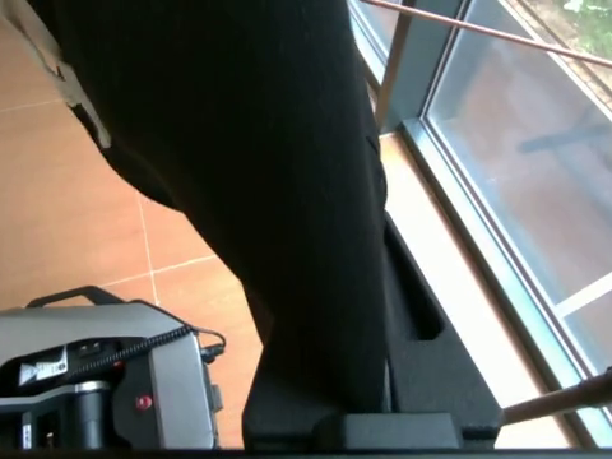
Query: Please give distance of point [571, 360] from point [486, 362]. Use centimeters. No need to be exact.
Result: About 24 cm, straight-line.
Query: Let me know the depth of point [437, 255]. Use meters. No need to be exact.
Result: Roughly 1.34 m from the viewpoint.
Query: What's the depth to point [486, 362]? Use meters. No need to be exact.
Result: 1.17 m from the camera.
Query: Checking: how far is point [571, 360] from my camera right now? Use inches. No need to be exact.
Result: It's about 45 in away.
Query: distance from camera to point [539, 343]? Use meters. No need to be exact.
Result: About 1.16 m.
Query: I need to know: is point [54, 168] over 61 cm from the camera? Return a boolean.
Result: True
